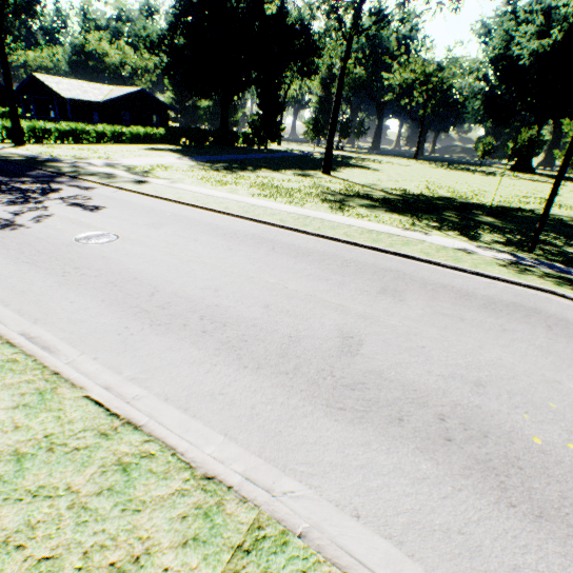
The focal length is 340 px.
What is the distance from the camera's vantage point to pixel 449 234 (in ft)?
45.5

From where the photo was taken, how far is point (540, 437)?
449cm

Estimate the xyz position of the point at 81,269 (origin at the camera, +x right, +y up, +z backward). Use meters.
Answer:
(-4.74, 0.42, -7.73)

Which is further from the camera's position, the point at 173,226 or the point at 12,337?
the point at 173,226

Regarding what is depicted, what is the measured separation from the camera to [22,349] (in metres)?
4.92

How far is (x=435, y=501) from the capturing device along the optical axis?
3577 mm

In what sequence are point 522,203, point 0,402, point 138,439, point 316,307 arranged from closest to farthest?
point 138,439 → point 0,402 → point 316,307 → point 522,203

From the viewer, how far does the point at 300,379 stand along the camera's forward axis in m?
5.08

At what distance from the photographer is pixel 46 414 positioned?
156 inches

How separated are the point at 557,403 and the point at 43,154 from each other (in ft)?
106

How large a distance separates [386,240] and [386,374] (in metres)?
7.35

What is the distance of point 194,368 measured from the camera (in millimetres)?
5083

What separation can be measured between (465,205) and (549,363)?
17.1 metres

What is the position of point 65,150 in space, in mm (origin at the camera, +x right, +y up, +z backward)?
(-19300, 11980, -28725)

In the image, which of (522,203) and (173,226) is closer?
(173,226)

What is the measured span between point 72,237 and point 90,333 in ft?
17.4

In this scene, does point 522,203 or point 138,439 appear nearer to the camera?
point 138,439

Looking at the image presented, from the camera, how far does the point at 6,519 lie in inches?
117

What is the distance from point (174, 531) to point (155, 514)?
0.80 feet

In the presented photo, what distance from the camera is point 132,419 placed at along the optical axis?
4010 mm

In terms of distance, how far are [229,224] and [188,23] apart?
3943 cm

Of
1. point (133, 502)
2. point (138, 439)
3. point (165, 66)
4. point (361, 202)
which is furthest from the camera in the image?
point (165, 66)

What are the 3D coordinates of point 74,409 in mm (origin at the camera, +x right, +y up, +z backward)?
(-2531, -1454, -4059)
